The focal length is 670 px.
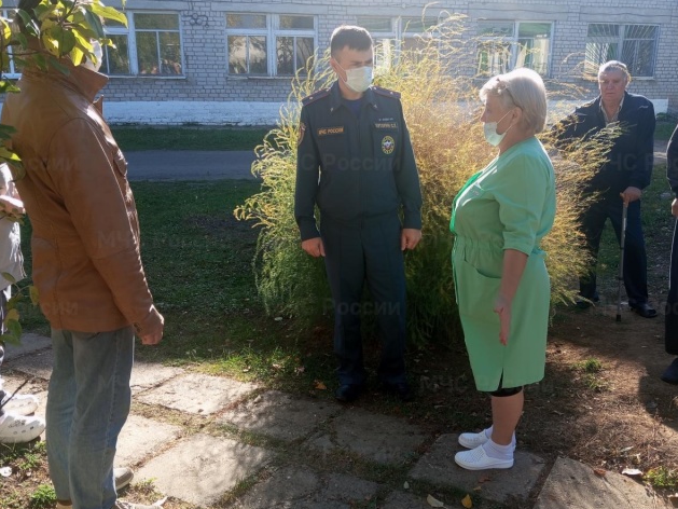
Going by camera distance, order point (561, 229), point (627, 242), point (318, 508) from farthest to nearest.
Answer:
1. point (627, 242)
2. point (561, 229)
3. point (318, 508)

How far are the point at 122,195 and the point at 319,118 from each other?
160 cm

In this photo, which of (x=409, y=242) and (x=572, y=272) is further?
(x=572, y=272)

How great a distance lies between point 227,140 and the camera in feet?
52.5

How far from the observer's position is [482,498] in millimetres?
2828

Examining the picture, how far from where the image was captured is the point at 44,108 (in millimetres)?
2146

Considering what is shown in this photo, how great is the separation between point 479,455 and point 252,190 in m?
7.52

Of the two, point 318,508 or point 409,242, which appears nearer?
point 318,508

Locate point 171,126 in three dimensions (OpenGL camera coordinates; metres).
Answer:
(-4.51, 3.45, -18.41)

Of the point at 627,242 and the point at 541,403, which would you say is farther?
the point at 627,242

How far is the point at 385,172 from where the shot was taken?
365 cm

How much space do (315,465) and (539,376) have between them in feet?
3.65

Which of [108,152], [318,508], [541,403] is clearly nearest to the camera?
[108,152]

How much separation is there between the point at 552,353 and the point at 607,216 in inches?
61.8

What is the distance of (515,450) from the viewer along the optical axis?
10.6 feet

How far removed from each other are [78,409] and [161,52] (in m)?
17.9

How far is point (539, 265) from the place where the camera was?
282 cm

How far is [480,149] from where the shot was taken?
14.4ft

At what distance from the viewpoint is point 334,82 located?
3.76 meters

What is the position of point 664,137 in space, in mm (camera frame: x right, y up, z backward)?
(8026, 2884, -16397)

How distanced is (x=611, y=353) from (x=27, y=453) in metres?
3.49

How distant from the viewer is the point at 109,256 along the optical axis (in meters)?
2.20

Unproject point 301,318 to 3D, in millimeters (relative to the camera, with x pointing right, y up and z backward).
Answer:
(-259, -443, -4654)
